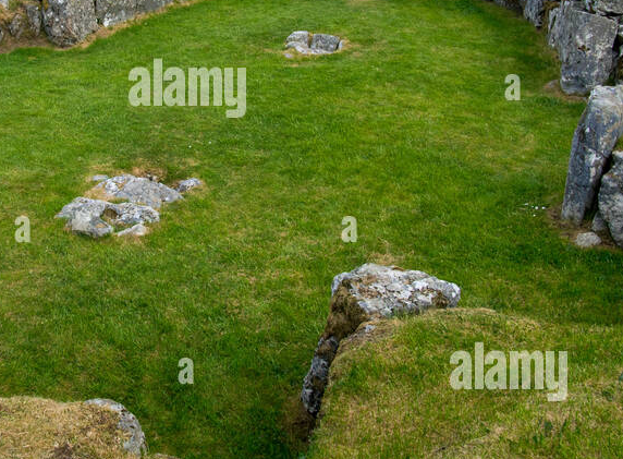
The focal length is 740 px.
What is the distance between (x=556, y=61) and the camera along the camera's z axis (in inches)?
1258

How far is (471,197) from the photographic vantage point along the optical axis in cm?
2277

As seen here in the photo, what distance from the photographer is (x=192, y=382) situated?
53.0 ft

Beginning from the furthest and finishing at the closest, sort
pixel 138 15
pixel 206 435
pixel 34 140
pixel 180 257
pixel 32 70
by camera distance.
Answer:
pixel 138 15 > pixel 32 70 > pixel 34 140 > pixel 180 257 > pixel 206 435

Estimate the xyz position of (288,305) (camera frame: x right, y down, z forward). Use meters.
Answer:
(-0.63, 1.80, 18.33)

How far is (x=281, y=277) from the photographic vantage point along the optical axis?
63.0 ft

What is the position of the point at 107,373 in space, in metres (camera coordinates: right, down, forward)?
(-4.46, 3.12, 16.09)

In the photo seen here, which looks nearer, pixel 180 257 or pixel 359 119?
pixel 180 257

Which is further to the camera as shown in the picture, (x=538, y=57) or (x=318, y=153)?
(x=538, y=57)

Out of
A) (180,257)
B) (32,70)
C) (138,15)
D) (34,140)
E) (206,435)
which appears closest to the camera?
(206,435)

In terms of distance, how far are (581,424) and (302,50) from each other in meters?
23.6

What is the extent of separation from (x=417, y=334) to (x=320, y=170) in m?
9.84

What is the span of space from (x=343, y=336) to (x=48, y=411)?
238 inches

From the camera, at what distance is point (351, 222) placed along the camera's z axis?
20.8 m

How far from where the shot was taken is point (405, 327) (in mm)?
14967

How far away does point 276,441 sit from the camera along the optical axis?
1509 centimetres

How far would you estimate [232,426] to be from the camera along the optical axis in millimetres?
15283

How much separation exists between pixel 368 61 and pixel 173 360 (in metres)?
19.0

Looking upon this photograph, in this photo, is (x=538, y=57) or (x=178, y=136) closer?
(x=178, y=136)

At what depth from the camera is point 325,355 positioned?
1575 cm

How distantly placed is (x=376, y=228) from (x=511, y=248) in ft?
11.3

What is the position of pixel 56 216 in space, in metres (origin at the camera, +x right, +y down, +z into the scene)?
(-7.28, -0.33, 20.43)

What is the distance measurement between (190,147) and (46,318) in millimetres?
9223
